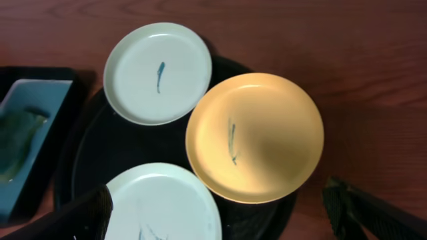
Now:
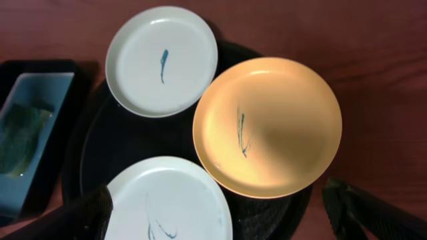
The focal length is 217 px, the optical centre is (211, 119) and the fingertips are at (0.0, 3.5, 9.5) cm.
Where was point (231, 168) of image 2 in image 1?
[221, 175]
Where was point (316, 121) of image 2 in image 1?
[301, 133]
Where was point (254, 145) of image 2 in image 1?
[244, 154]
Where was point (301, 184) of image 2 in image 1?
[286, 190]
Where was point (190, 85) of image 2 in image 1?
[184, 96]
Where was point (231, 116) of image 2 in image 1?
[222, 126]
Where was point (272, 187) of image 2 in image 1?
[260, 193]
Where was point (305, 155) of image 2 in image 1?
[290, 163]
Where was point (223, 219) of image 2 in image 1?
[213, 225]
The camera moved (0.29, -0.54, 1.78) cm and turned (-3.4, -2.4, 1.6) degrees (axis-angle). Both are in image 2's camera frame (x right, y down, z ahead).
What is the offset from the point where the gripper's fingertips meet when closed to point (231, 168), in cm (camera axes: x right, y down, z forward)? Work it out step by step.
Match in image 1: (221, 175)
Lens distortion: small
With the camera's turn undone = (221, 175) rotated by (3.4, 2.4, -1.6) degrees = (231, 161)
Parallax in y = 161 − 168 = -7 px, too small to triangulate
Depth by eye ≈ 28.0 cm
Right of the camera = (x − centre x) × depth ÷ focal length = (231 − 211) × 28.0 ÷ 217 = 2.6 cm
Down from the camera = (y − centre y) × depth ÷ focal length = (168 − 119) × 28.0 ÷ 217 = 6.3 cm
From the fingertips = (right, down, depth) − fingertips = (2.6, 6.3, 28.0) − (0.0, 3.5, 9.5) = (2.6, 2.8, 18.5) cm
Between the fingers? no
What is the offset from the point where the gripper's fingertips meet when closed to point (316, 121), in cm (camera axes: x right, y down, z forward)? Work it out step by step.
Match in image 1: (301, 133)
Lens distortion: small
With the camera's turn undone = (301, 133) rotated by (3.4, 2.4, -1.6) degrees = (312, 118)
Parallax in x = 312 − 316 = -4 px, too small to triangulate
Depth by eye ≈ 26.2 cm
Right of the camera = (x − centre x) × depth ÷ focal length = (316 − 211) × 26.2 ÷ 217 = 12.7 cm
Down from the camera = (y − centre y) × depth ÷ focal length = (121 − 119) × 26.2 ÷ 217 = 0.2 cm
From the fingertips = (right, down, depth) − fingertips = (12.7, 0.2, 26.2) − (0.0, 3.5, 9.5) = (12.7, -3.3, 16.7) cm
Between the fingers? no
